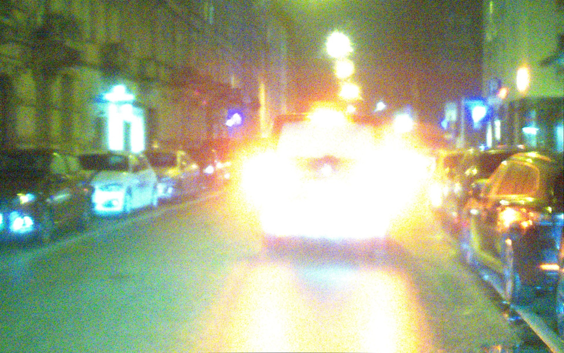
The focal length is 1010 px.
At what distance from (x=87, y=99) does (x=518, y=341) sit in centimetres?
2715

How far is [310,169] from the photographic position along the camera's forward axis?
13.4 meters

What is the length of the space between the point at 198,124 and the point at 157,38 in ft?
36.9

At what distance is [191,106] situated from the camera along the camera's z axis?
2174 inches

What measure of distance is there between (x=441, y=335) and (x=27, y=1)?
73.6 ft

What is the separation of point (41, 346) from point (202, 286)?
10.2 feet

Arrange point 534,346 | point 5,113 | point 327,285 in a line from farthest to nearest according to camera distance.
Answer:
point 5,113 > point 327,285 > point 534,346

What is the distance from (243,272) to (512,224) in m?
3.74

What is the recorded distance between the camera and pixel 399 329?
8.36 m

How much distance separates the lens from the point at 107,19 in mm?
36518

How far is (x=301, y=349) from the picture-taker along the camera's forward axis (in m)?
7.68

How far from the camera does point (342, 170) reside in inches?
525

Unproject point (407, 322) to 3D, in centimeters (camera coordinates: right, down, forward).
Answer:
(110, 128, 869)

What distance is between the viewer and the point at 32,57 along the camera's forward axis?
28254mm

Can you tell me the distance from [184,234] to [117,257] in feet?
11.4

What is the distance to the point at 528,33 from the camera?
141ft

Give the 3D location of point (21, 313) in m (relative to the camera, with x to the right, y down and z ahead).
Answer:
(-2.35, 1.27, 9.13)

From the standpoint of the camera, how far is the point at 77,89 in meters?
33.6

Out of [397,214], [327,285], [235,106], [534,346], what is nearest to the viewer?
[534,346]

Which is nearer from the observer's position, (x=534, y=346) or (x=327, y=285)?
(x=534, y=346)

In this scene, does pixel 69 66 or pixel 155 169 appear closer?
pixel 155 169

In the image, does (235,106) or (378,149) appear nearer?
(378,149)

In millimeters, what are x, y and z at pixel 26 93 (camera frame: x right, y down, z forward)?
(-6990, -2164, 27776)
